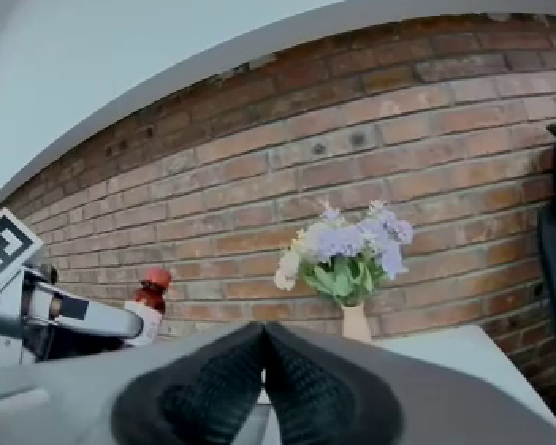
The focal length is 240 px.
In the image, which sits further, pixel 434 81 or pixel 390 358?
pixel 434 81

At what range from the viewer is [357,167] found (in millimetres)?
484

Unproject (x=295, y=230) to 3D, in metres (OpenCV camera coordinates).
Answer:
(0.039, 0.018, 0.535)

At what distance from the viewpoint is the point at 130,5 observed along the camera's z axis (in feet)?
1.341

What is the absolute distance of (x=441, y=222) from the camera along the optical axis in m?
0.452

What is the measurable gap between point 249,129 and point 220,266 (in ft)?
1.145

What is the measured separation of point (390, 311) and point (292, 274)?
0.250m

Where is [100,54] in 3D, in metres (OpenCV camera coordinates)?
(-0.469, -0.440, 0.450)

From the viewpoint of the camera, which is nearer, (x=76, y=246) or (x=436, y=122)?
(x=436, y=122)

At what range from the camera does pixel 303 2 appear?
12.87 inches

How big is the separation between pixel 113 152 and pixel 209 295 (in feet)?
1.804

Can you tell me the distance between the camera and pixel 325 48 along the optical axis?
0.461 meters

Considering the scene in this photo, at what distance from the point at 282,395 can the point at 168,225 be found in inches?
24.26

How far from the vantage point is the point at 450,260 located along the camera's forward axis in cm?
45.5

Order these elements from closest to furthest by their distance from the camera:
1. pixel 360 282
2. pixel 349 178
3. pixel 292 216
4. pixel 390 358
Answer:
pixel 390 358 < pixel 360 282 < pixel 349 178 < pixel 292 216

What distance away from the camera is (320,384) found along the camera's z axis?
0.072 meters

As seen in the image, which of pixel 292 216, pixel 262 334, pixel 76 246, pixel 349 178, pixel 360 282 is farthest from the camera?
pixel 76 246

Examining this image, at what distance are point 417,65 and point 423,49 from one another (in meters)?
0.045

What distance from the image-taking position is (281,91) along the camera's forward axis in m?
0.502

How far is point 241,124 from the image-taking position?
53.6 centimetres

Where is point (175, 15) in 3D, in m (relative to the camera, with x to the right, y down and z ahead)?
(-0.221, -0.451, 0.385)

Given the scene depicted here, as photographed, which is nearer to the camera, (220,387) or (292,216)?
(220,387)

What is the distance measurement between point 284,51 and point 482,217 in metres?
0.579
